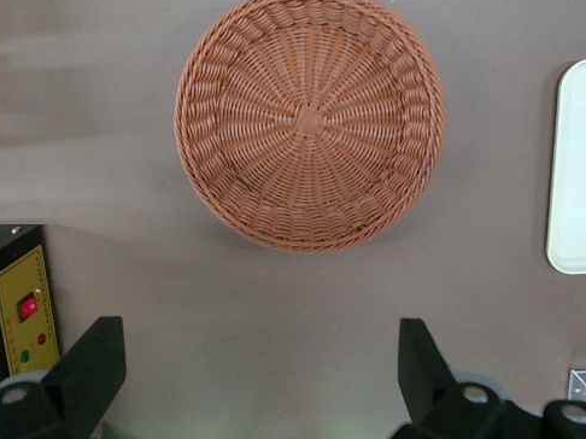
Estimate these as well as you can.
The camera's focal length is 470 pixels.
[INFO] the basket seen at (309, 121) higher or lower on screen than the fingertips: higher
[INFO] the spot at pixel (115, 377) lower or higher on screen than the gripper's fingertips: lower
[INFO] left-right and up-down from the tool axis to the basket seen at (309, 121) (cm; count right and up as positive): (+2.5, +5.0)
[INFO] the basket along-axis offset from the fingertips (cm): 39.5
